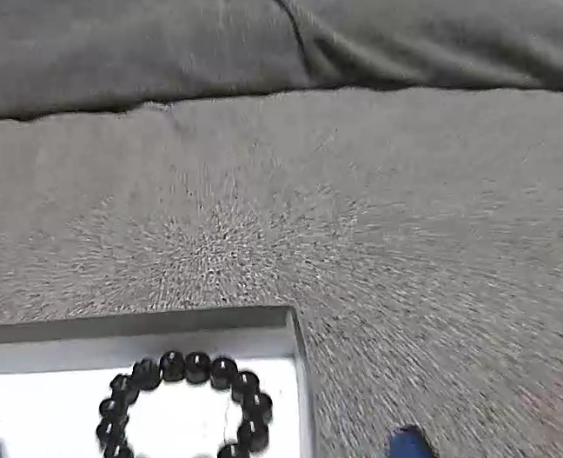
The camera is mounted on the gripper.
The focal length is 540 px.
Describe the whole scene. A bracelet of shiny black beads lies in a shallow, white-bottomed tray at the lower left, on a grey textured surface. Dark grey fabric runs across the top of the view. A small blue object is partly visible at the bottom edge.
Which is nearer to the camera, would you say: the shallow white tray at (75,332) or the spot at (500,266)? the shallow white tray
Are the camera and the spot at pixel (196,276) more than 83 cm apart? no
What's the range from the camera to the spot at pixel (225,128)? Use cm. 54.9 cm
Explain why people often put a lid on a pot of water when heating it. The lid traps heat and steam, so the water boils sooner.
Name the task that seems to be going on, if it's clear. Unclear; possibly handling a beaded bracelet.
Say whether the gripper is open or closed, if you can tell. Can't tell; the jaws aren't clearly visible.
